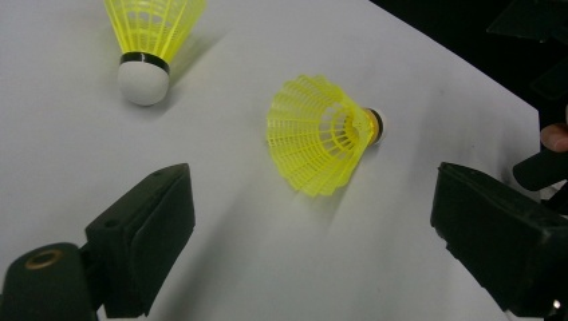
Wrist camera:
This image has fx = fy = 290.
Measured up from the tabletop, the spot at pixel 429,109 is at 0 mm.
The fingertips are 56 mm off the tabletop.
